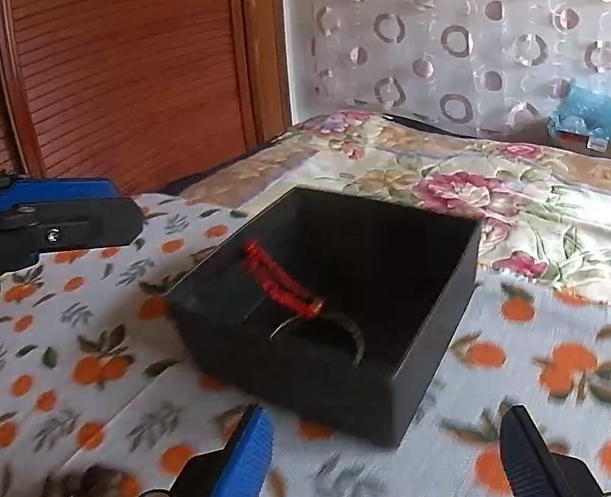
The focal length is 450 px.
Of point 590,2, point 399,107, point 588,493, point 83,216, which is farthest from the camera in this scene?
point 399,107

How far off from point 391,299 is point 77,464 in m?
0.214

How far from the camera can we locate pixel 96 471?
20.2 centimetres

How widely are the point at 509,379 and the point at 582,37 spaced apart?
1884 mm

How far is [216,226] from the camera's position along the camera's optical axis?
1.311 feet

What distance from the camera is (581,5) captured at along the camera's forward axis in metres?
1.407

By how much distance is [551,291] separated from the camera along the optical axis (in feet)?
0.863

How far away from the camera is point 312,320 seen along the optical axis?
275mm

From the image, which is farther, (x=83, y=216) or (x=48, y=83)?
(x=48, y=83)

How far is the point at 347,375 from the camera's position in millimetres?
173

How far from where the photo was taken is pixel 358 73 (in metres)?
2.120

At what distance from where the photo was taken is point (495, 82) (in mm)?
1782

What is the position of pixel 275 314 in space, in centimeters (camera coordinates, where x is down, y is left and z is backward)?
(4.0, 1.9, -27.8)

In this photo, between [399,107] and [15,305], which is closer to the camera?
[15,305]

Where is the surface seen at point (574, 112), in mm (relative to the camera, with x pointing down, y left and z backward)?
(-612, -1094, -1607)

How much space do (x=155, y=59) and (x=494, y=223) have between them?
35.19 inches

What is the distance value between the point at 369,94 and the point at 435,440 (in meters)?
2.148
